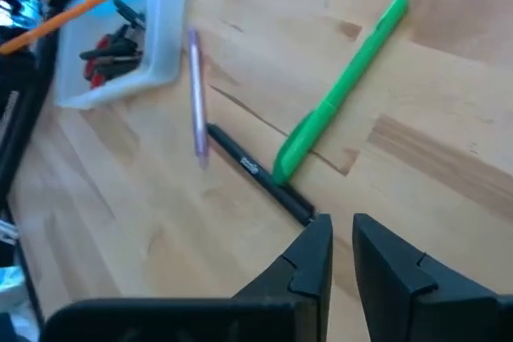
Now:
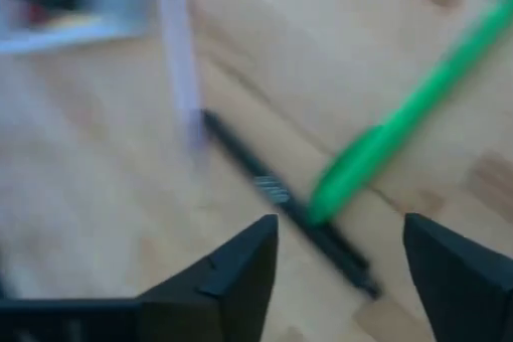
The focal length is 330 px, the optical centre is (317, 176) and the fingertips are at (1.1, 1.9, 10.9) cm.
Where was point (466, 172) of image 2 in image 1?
[369, 131]
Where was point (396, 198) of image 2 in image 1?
[329, 157]
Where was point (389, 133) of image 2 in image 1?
[319, 112]
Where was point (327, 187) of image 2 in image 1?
[284, 157]
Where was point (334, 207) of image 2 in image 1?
[289, 170]
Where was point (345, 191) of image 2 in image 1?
[296, 158]
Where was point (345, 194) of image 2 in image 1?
[296, 160]
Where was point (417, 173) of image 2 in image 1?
[340, 138]
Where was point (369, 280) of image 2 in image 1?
[313, 218]
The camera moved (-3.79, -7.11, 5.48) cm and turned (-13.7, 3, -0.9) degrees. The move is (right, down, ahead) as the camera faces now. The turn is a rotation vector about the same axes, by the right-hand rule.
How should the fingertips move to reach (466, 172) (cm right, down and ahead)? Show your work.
Match in image 1: (369, 131)
Lens distortion: small
Corrected for the turn = (369, 131) rotated by (13.7, -3, 0.9) degrees = (355, 48)
Disparity in y = 48 − 172 = -124 px
Pixels from centre = 48 − 176 = -128 px
Depth = (focal length × move down − pixels from centre × move ahead) / disparity = (330 × (-7.11) − (-128) × 5.48) / (-124) = (-2346.3 − (-701.44)) / (-124) = -1644.86 / (-124) = 13.3 cm
Right of the camera = (x − centre x) × depth / focal length = (466 − 317) × 13.3 / 330 = 6.0 cm
Down from the camera = (y − centre y) × depth / focal length = (172 − 176) × 13.3 / 330 = -0.2 cm
Offset = (right, down, depth) − fingertips = (6.0, -0.2, 13.3) − (1.1, 1.9, 10.9) = (4.9, -2.1, 2.4) cm
Would the fingertips close on that exact spot? no
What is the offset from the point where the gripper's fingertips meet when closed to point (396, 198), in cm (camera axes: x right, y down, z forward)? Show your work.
Match in image 1: (329, 157)
Lens distortion: small
Corrected for the turn = (329, 157) rotated by (13.7, -3, 0.9) degrees = (313, 75)
Disparity in y = 75 − 198 = -123 px
Pixels from centre = 75 − 176 = -101 px
Depth = (focal length × move down − pixels from centre × move ahead) / disparity = (330 × (-7.11) − (-101) × 5.48) / (-123) = (-2346.3 − (-553.48)) / (-123) = -1792.82 / (-123) = 14.6 cm
Right of the camera = (x − centre x) × depth / focal length = (396 − 317) × 14.6 / 330 = 3.5 cm
Down from the camera = (y − centre y) × depth / focal length = (198 − 176) × 14.6 / 330 = 1.0 cm
Offset = (right, down, depth) − fingertips = (3.5, 1.0, 14.6) − (1.1, 1.9, 10.9) = (2.4, -0.9, 3.7) cm
Would the fingertips close on that exact spot? no
